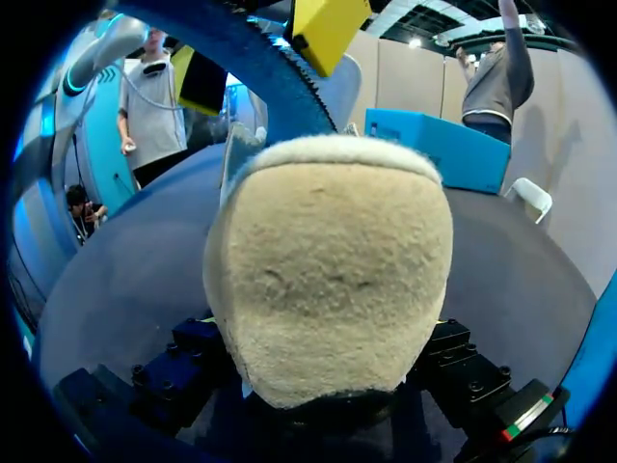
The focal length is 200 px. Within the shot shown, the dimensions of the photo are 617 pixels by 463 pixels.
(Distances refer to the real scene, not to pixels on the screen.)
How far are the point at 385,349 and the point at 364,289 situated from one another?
22mm

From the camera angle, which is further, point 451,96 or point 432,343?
point 451,96

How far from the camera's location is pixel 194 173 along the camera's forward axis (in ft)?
1.390

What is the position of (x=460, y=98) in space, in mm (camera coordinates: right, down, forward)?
(1621, -1622, 1540)

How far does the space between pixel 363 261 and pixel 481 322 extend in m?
0.157

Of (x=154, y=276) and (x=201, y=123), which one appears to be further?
(x=201, y=123)

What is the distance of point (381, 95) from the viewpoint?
1726 mm

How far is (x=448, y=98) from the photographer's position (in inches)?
63.37

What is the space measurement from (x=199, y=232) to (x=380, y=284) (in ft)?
0.765

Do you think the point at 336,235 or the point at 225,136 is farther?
the point at 225,136

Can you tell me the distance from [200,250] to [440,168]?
42.5 cm

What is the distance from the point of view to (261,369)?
0.049m

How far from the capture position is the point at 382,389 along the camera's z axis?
0.050 m

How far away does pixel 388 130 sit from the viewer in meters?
0.427

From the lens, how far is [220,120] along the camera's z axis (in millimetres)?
1643

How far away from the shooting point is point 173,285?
147mm

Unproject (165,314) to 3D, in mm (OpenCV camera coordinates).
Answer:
(-128, 63, 120)

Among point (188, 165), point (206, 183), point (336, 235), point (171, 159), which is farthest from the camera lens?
point (171, 159)

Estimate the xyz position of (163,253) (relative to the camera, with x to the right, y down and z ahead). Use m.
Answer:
(-0.182, 0.018, 0.180)

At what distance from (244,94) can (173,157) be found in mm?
1219

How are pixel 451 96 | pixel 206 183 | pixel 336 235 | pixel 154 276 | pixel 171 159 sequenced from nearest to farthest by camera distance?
1. pixel 336 235
2. pixel 154 276
3. pixel 206 183
4. pixel 171 159
5. pixel 451 96

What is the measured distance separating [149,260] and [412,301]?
25.0 centimetres

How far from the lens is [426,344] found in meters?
0.062
